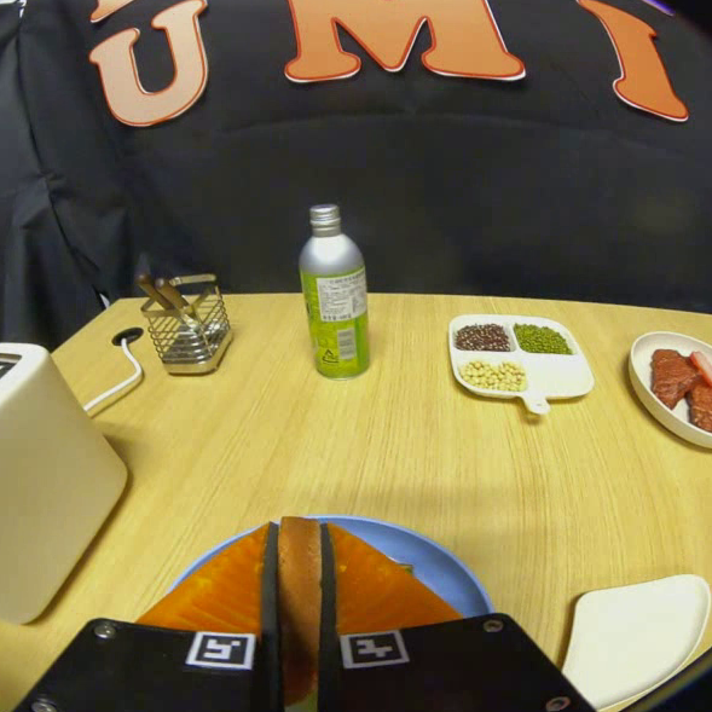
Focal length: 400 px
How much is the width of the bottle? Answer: 6.2 centimeters
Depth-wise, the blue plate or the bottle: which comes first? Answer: the blue plate
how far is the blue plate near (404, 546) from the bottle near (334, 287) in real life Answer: 25.9 centimeters
